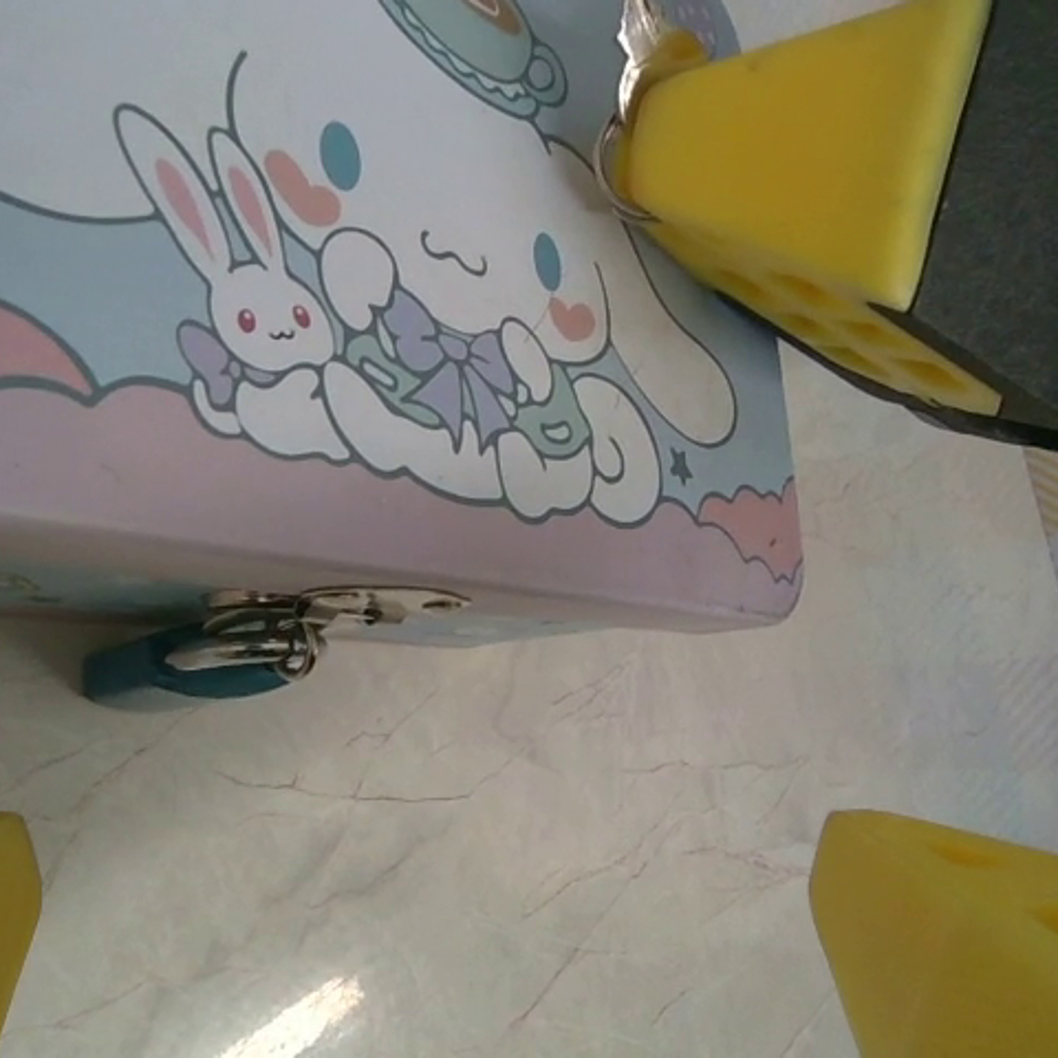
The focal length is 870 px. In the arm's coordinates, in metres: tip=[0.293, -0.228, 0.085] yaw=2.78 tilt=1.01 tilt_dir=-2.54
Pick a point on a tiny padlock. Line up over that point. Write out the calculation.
Tiny padlock: at (166, 666)
Where the gripper would land: (143, 844)
Offset right in the image ≈ -0.010 m, ignoring height (the point only appears right of the landing spot because of the viewpoint)
Offset up in the image ≈ 0.025 m
Image right, in the arm's axes = (cos(yaw), sin(yaw)) = (cos(2.78), sin(2.78)) = (-0.935, 0.354)
Image up, in the arm's axes = (-sin(yaw), cos(yaw)) = (-0.354, -0.935)
Move = offset right * image right + offset up * image up = -0.010 * (-0.935, 0.354) + 0.025 * (-0.354, -0.935) = (0.001, -0.027) m
New position = tip + move = (0.293, -0.228) + (0.001, -0.027) = (0.294, -0.255) m
Length of the move = sqrt(0.001^2 + (-0.027)^2) = 0.027 m
Lined up to begin with (within 0.02 m)? 0.027 >= 0.02, so no
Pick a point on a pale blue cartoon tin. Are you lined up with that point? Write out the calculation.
Pale blue cartoon tin: at (12, 331)
Where the gripper would land: (143, 844)
Offset right in the image ≈ -0.050 m
Offset up in the image ≈ 0.040 m
Image right, in the arm's axes = (cos(yaw), sin(yaw)) = (cos(2.78), sin(2.78)) = (-0.935, 0.354)
Image up, in the arm's axes = (-sin(yaw), cos(yaw)) = (-0.354, -0.935)
Move = offset right * image right + offset up * image up = -0.050 * (-0.935, 0.354) + 0.040 * (-0.354, -0.935) = (0.033, -0.055) m
New position = tip + move = (0.293, -0.228) + (0.033, -0.055) = (0.326, -0.283) m
Length of the move = sqrt(0.033^2 + (-0.055)^2) = 0.064 m
Lined up (within 0.02 m)? 0.064 >= 0.02, so no
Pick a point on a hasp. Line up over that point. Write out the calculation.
Hasp: at (353, 600)
Where the gripper would land: (143, 844)
Offset right in the image ≈ -0.005 m, ignoring height (the point only appears right of the landing spot because of the viewpoint)
Offset up in the image ≈ 0.029 m
Image right, in the arm's axes = (cos(yaw), sin(yaw)) = (cos(2.78), sin(2.78)) = (-0.935, 0.354)
Image up, in the arm's axes = (-sin(yaw), cos(yaw)) = (-0.354, -0.935)
Move = offset right * image right + offset up * image up = -0.005 * (-0.935, 0.354) + 0.029 * (-0.354, -0.935) = (-0.006, -0.029) m
New position = tip + move = (0.293, -0.228) + (-0.006, -0.029) = (0.287, -0.257) m
Length of the move = sqrt((-0.006)^2 + (-0.029)^2) = 0.030 m
Lined up to begin with (within 0.02 m)? 0.030 >= 0.02, so no
